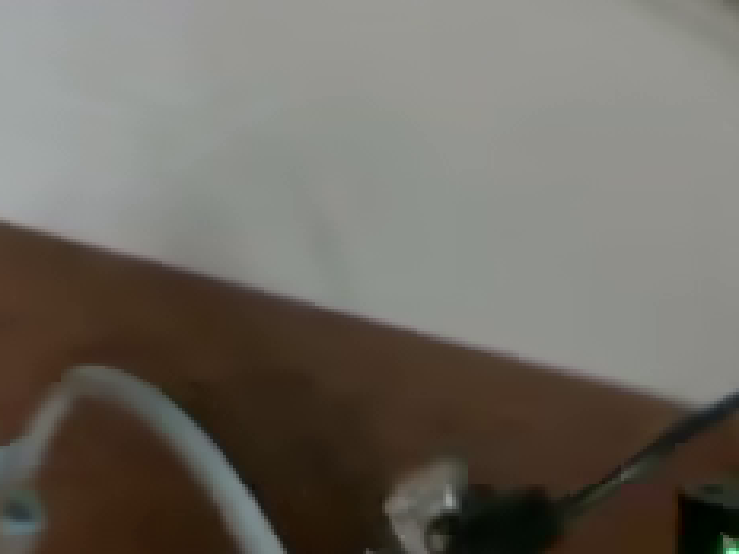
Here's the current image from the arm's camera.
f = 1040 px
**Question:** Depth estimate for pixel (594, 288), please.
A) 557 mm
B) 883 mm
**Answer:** B

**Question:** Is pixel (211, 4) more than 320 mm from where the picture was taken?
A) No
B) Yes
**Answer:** B

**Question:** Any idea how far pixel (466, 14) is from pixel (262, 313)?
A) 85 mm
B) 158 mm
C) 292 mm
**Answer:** C

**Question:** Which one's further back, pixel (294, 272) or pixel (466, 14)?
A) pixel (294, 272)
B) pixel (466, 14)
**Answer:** A

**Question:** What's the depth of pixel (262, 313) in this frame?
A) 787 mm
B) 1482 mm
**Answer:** A

